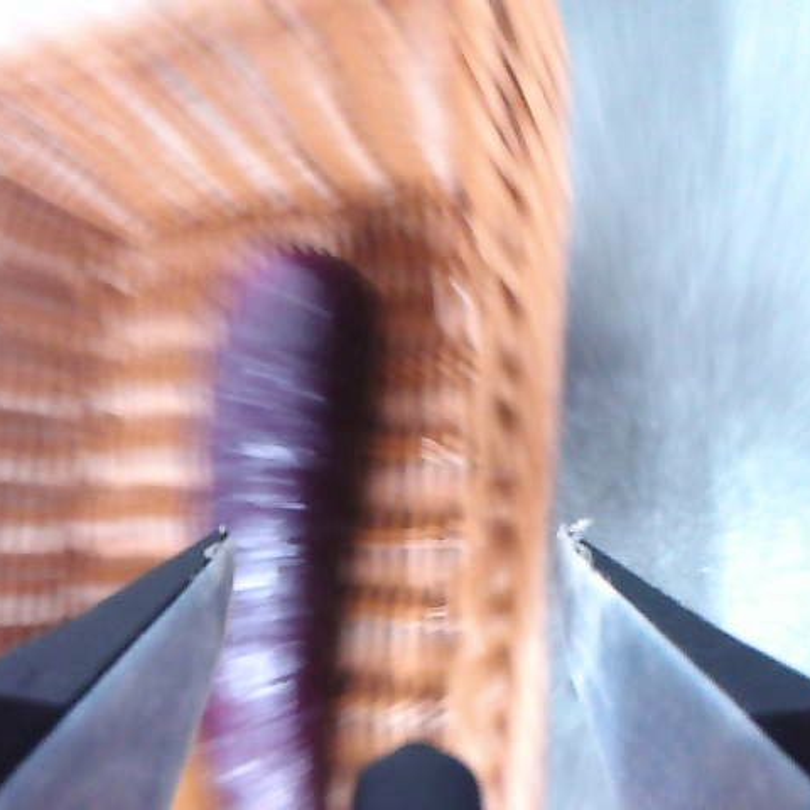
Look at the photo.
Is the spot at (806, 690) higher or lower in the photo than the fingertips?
lower

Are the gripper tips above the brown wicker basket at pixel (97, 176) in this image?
no

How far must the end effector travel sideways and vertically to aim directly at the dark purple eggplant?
left: 2.7 centimetres, up: 1.4 centimetres

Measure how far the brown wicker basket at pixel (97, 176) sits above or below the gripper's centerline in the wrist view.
up: 5.3 centimetres

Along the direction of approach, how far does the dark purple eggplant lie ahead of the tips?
about 5.0 centimetres

